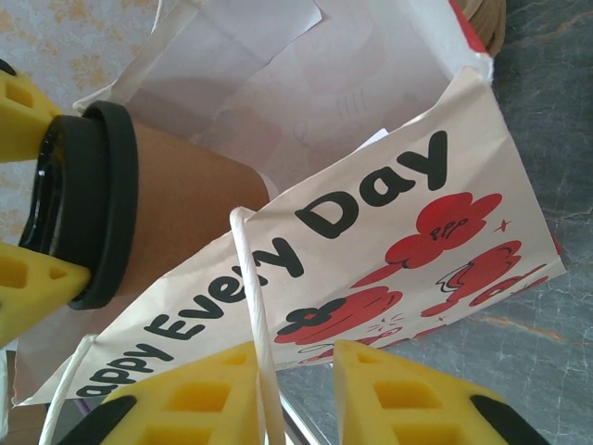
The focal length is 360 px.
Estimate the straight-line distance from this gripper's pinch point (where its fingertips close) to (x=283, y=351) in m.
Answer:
0.087

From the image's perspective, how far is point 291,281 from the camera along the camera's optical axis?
0.118 m

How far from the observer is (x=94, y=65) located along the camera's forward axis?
1.834ft

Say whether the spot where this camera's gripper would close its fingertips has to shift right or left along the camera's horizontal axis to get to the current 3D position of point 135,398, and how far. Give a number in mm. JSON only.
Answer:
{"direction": "left", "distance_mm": 29}

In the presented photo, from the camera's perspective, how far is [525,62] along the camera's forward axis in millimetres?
319

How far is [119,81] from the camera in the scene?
17.3cm

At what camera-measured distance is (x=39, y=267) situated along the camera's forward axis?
11.8 cm

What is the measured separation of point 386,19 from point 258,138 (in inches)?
4.10

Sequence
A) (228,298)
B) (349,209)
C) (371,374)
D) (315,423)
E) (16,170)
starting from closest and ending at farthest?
(371,374)
(349,209)
(228,298)
(315,423)
(16,170)

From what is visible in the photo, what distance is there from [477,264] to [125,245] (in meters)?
0.145

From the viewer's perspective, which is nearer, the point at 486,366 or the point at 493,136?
the point at 493,136

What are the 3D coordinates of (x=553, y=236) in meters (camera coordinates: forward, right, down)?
(0.271, 0.191, 0.013)

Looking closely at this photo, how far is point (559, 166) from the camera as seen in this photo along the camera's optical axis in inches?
11.10

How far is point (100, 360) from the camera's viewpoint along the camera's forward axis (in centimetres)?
13.3

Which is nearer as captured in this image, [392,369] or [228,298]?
[392,369]

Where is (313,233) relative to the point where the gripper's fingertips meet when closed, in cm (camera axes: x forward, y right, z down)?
(0.8, 0.3, -3.1)

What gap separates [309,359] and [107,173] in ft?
0.492

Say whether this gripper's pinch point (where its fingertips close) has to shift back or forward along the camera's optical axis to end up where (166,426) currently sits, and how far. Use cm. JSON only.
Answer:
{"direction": "back", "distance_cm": 3.6}

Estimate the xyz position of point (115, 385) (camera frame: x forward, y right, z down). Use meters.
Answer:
(0.154, -0.079, 0.071)

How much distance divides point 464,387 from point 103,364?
0.129m

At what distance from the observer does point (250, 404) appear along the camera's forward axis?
0.063 meters

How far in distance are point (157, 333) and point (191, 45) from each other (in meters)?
0.130

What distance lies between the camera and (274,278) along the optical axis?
0.115 metres

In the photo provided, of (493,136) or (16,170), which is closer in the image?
(493,136)

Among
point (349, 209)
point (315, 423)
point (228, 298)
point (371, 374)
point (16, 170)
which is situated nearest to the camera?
point (371, 374)

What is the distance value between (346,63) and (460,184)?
0.120 metres

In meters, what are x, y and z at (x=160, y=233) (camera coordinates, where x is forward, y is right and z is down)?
(0.138, -0.053, 0.005)
